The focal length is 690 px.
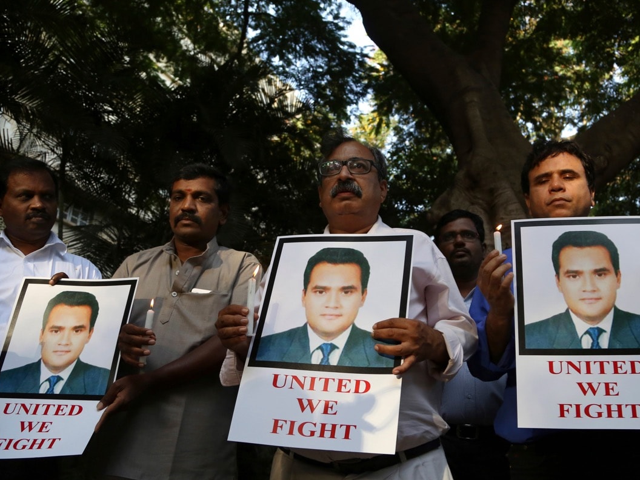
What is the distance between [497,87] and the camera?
7.87 metres

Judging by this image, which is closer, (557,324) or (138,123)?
(557,324)

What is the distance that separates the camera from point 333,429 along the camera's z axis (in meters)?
2.21

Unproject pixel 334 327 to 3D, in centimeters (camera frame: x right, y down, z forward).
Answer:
(5, 31, 240)

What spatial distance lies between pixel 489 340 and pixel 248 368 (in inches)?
34.4

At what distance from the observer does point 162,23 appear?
11335 mm

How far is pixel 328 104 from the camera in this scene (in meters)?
11.2

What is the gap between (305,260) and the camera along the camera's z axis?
2.57 metres

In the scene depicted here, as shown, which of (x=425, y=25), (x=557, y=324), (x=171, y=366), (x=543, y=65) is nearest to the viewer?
(x=557, y=324)

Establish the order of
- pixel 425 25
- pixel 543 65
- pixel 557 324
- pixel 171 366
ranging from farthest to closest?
1. pixel 543 65
2. pixel 425 25
3. pixel 171 366
4. pixel 557 324

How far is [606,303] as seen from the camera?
7.58ft

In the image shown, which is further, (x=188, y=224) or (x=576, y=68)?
(x=576, y=68)

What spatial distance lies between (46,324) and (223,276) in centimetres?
77

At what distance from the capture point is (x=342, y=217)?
278 cm

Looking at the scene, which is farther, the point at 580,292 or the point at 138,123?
the point at 138,123

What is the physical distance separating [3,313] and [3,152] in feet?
14.5

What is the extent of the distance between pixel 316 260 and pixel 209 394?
0.85 metres

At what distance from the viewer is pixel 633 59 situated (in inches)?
423

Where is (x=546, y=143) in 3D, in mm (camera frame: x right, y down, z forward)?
(932, -398, 2796)

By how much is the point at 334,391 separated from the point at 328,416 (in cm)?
8

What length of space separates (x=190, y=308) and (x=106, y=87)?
529 cm

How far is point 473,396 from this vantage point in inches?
140

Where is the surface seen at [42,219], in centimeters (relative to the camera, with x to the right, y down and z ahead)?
(-133, -10, 333)
